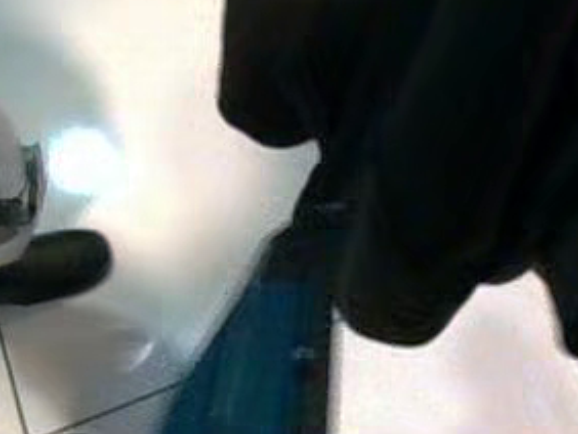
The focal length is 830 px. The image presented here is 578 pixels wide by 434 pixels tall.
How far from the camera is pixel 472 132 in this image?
10.2 cm

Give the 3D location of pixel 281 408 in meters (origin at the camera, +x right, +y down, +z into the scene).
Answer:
(0.000, 0.016, 0.073)

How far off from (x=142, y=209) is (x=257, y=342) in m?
0.704

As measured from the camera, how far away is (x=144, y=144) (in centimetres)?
78.8

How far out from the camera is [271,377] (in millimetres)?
75

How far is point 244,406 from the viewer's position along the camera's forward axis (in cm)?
7.3

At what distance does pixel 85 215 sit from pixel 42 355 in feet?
0.407

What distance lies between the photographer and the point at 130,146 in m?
0.790

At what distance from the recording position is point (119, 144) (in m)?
0.792

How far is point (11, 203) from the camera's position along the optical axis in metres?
0.546

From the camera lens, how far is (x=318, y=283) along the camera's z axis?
88 millimetres

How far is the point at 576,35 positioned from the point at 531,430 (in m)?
0.695

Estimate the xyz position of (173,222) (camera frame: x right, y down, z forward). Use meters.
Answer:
(-0.103, 0.002, 0.772)

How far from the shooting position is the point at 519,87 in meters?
0.097

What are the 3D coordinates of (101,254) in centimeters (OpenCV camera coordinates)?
(-16.1, 3.0, 75.2)
